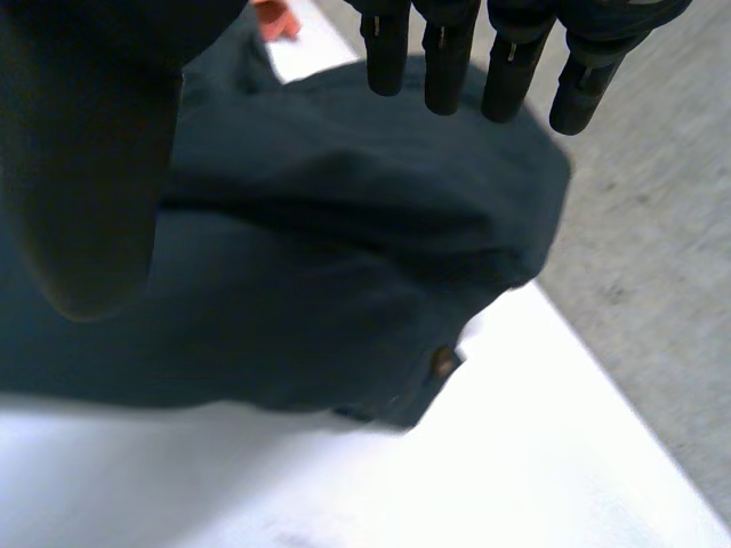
### Depth ordering question: the spot at (x=95, y=476) in front of the spot at (x=323, y=481) relative to the camera?
A) No
B) Yes
B

### Which sits in front relative to the camera, the spot at (x=312, y=523) or the spot at (x=617, y=309)?
A) the spot at (x=312, y=523)
B) the spot at (x=617, y=309)
A

### Which is at less depth: the spot at (x=352, y=526) or the spot at (x=641, y=324)?
A) the spot at (x=352, y=526)
B) the spot at (x=641, y=324)
A

### Depth reading at the spot at (x=351, y=39)?
A) 79.9 cm
B) 54.8 cm
A

### How much is the distance from the spot at (x=95, y=476) to the spot at (x=641, y=324)?
A) 39.3 cm
B) 136.3 cm
C) 59.5 cm
D) 90.0 cm
C

